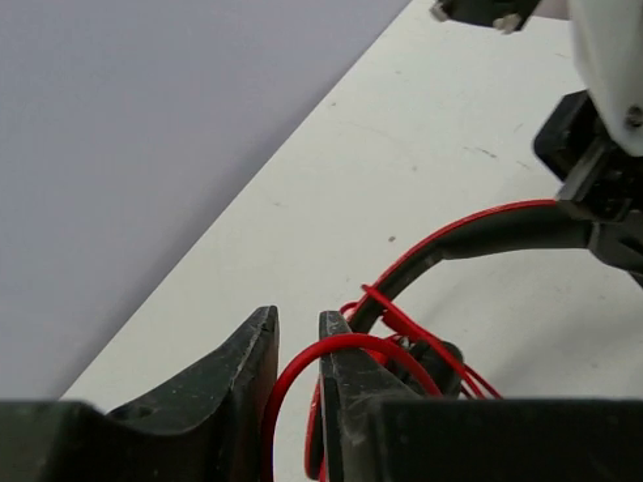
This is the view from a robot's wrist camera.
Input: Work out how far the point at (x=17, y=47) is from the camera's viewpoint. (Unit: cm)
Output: 44.0
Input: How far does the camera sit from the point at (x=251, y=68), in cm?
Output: 55.8
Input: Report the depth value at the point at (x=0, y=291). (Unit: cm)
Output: 55.5
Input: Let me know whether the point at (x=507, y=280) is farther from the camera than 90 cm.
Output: no
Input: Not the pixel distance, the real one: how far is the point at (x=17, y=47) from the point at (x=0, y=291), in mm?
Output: 267
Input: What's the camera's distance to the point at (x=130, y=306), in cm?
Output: 65.4
